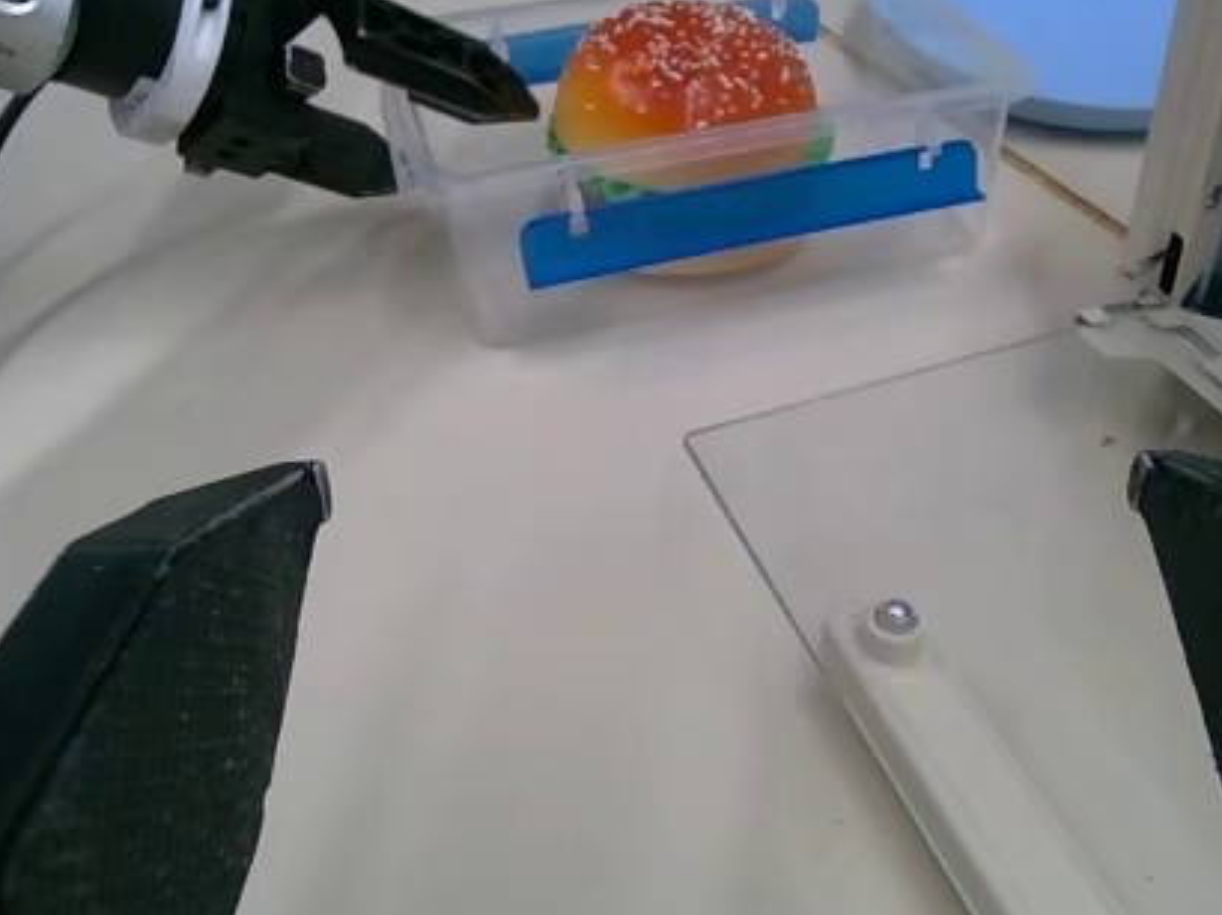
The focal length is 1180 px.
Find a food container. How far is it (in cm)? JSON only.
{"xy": [570, 242], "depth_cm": 35.2}
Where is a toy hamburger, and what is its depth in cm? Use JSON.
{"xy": [672, 70], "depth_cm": 37.6}
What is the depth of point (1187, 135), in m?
0.30
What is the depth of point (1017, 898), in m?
0.21
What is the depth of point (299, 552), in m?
0.10
